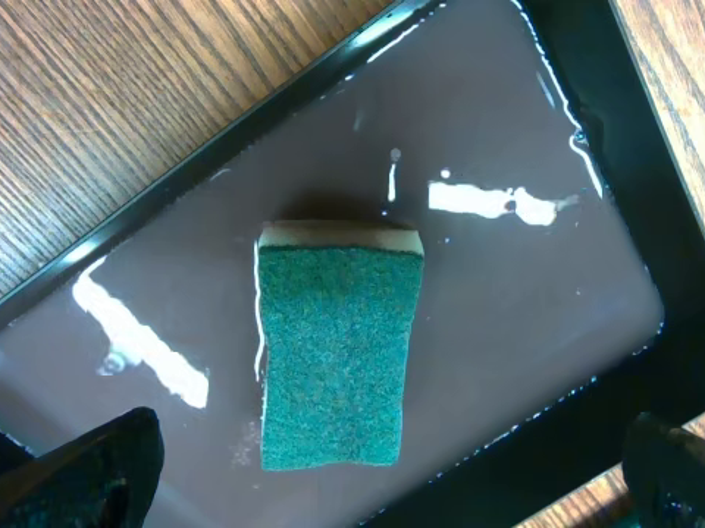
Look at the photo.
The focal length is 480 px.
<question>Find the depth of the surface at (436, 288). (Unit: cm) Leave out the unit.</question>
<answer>19</answer>
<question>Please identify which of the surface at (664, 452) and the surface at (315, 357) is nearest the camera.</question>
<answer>surface at (664, 452)</answer>
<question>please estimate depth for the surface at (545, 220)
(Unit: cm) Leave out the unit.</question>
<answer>18</answer>
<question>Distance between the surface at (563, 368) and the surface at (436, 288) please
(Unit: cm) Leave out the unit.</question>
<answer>7</answer>
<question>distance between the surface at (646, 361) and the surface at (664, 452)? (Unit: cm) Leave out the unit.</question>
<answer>15</answer>
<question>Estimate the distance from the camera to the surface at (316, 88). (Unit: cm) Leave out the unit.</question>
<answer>16</answer>
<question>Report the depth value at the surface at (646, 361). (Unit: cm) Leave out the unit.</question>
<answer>20</answer>
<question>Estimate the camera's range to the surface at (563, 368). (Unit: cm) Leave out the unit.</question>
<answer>21</answer>
